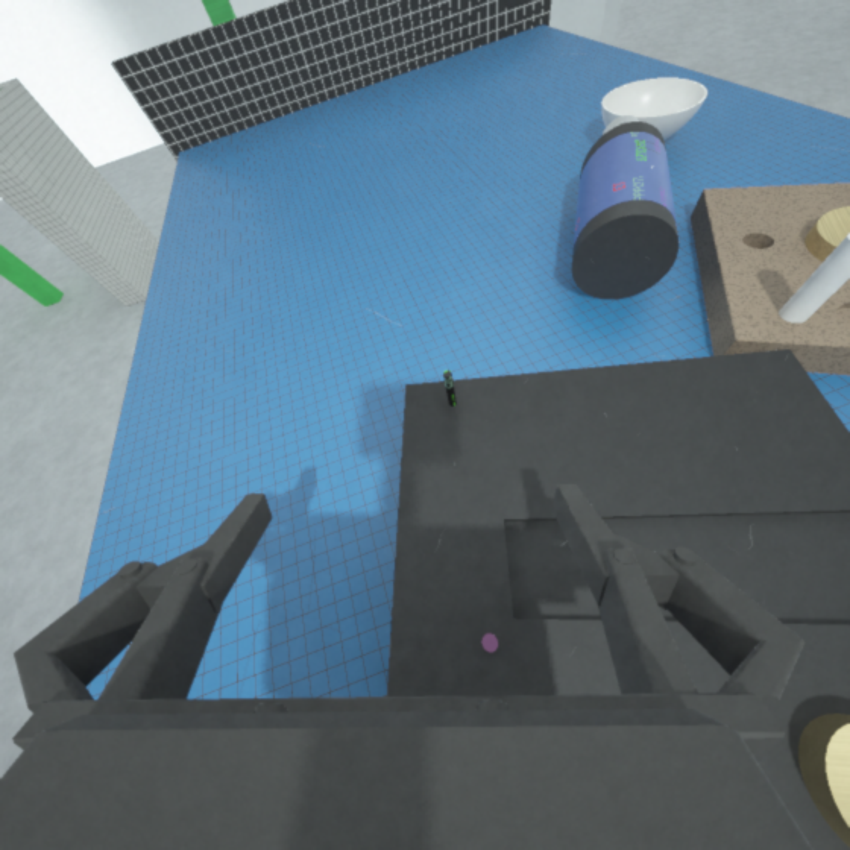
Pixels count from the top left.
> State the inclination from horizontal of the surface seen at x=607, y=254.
90°
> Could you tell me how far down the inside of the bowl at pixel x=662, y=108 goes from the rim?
32 mm
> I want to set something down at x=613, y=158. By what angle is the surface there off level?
24°
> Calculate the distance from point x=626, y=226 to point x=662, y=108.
257 mm
